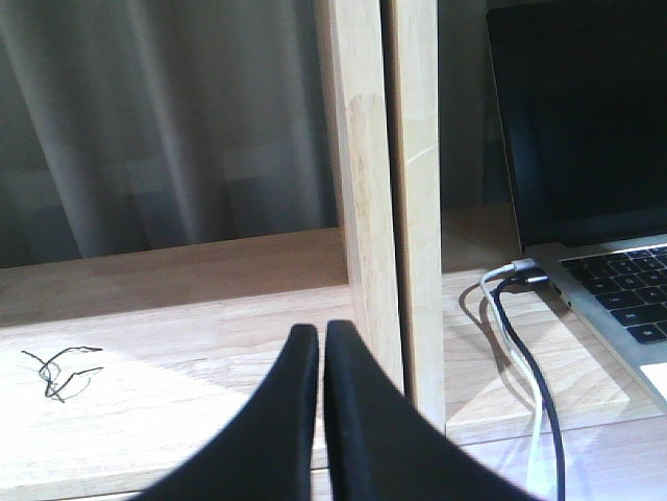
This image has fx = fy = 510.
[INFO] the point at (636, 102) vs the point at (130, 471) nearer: The point at (130, 471).
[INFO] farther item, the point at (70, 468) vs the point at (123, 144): The point at (123, 144).
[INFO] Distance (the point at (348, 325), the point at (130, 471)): 257 mm.
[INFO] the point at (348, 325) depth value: 112 mm.
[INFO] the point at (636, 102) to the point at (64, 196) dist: 609 mm.
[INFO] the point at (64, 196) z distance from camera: 615 mm.
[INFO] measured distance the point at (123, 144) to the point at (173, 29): 143 mm.
